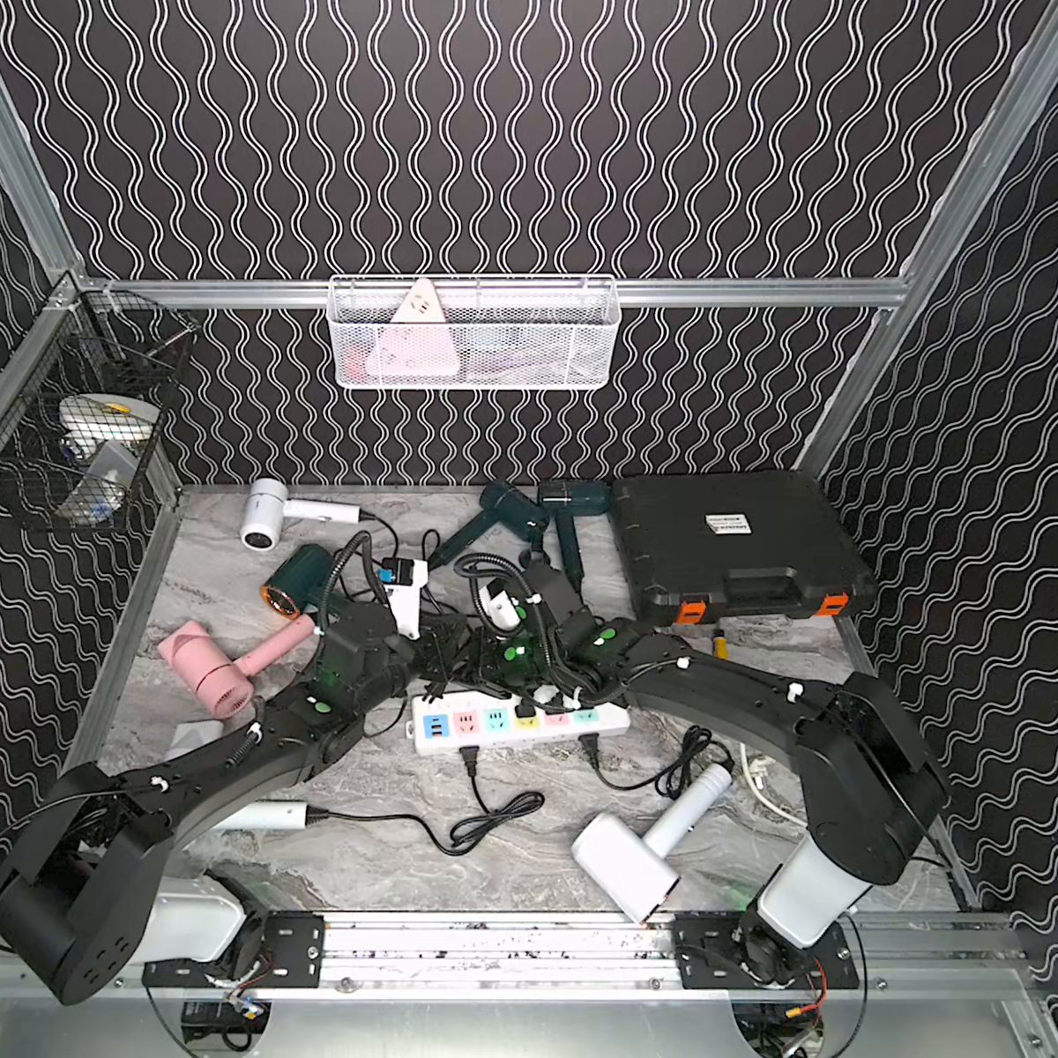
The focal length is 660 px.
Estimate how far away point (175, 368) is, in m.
0.89
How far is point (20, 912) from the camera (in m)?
0.43
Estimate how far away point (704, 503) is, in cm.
111.7
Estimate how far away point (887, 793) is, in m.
0.48
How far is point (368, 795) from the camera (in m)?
0.88
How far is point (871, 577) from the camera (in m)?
1.02
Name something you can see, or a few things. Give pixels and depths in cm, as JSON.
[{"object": "black cable front right dryer", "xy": [671, 779], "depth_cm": 87.7}, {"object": "black cable front left dryer", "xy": [526, 803], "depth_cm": 84.9}, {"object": "black plastic tool case", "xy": [738, 545], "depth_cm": 107.3}, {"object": "small white hair dryer", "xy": [269, 502], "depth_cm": 114.3}, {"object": "black wire mesh basket", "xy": [77, 434], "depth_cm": 83.1}, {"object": "white bottle in mesh basket", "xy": [96, 497], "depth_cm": 84.1}]
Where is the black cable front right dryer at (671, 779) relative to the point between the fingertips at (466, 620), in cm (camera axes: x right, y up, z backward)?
27.4, -21.7, -4.6
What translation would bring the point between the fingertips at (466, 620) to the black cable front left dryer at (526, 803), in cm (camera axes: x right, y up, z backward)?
7.8, -23.8, -1.8
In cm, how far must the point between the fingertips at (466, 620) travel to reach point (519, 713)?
18.0
